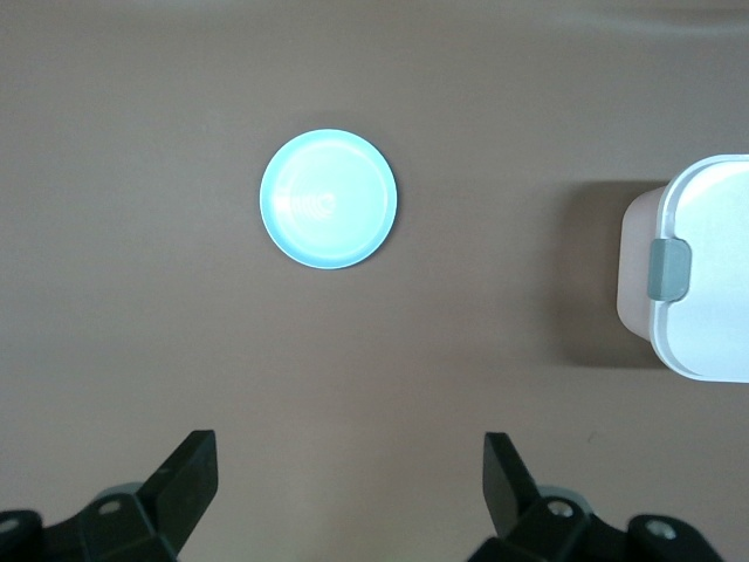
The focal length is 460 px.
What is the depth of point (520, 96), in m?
0.607
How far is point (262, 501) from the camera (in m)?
0.679
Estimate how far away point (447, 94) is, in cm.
61.0
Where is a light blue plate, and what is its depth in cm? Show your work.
Location: (329, 196)
Endpoints: (328, 130), (328, 268)
Size in pixels = 268 - 130 = 138 px
Real size ≈ 18.5 cm
Depth = focal length × real size / size in pixels = 460 × 18.5 / 138 = 61.7 cm
